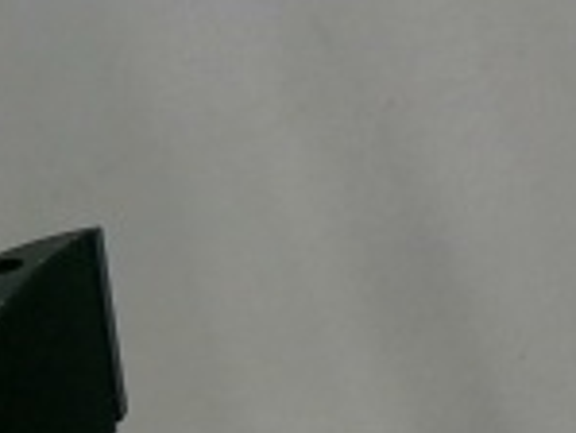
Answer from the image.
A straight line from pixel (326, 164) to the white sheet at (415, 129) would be 0.03 meters long.
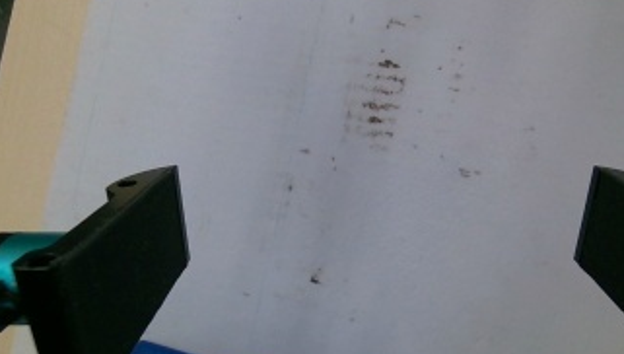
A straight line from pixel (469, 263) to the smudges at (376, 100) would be 0.15 meters long.
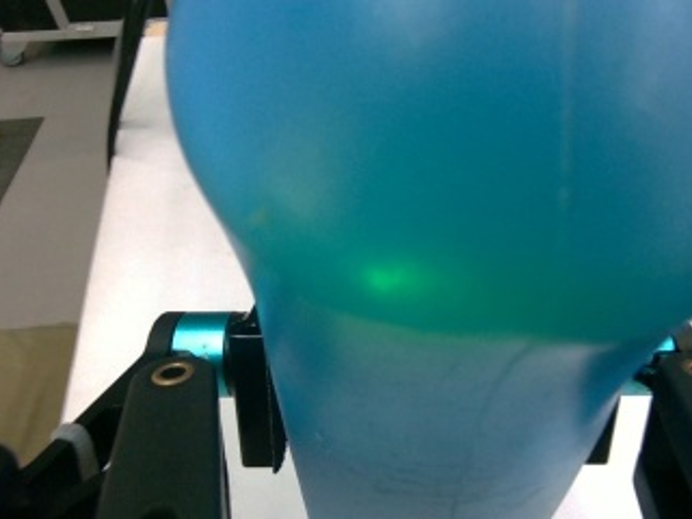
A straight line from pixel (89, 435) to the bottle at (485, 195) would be 0.06 meters long.
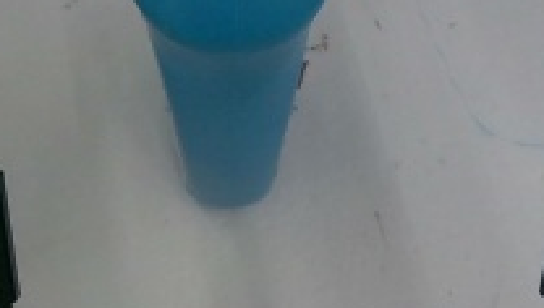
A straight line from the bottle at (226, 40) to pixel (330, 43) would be 0.18 meters long.
